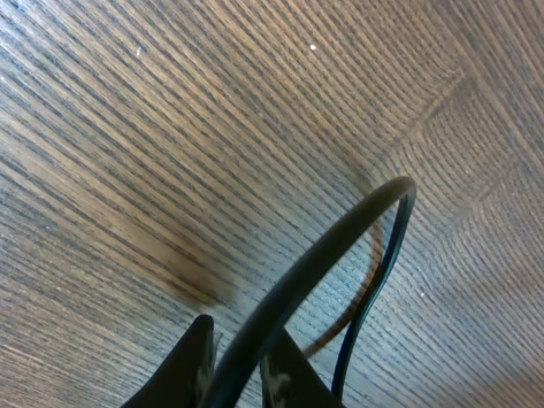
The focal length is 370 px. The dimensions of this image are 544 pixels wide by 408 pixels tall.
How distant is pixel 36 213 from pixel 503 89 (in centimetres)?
13.5

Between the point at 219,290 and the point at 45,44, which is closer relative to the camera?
the point at 45,44

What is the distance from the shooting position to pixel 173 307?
0.336 feet

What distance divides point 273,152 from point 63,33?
0.06 meters

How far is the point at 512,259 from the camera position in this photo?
142mm

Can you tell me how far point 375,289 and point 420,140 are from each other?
0.05m

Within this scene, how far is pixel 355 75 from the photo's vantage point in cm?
10.0

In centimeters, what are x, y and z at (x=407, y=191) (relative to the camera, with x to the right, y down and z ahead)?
(4.0, -0.4, 11.4)

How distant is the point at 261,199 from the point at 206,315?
0.112ft

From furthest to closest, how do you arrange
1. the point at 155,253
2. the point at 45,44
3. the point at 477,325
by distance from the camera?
the point at 477,325
the point at 155,253
the point at 45,44

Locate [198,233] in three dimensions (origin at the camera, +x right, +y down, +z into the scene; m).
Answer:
(-0.020, 0.008, 0.098)

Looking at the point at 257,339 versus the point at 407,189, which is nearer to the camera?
the point at 257,339

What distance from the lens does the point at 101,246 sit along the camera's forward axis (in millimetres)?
91

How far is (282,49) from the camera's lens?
0.09 m

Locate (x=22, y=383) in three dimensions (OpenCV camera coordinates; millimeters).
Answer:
(-67, 48, 94)

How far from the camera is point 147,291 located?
99mm

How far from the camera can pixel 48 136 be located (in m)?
0.08

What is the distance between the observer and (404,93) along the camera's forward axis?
0.351ft

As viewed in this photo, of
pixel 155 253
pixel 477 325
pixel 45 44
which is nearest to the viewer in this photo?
pixel 45 44

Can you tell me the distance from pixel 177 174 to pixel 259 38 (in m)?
0.04

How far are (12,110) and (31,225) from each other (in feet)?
0.09

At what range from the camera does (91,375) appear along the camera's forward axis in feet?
0.33

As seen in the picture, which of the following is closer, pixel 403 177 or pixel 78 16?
pixel 78 16
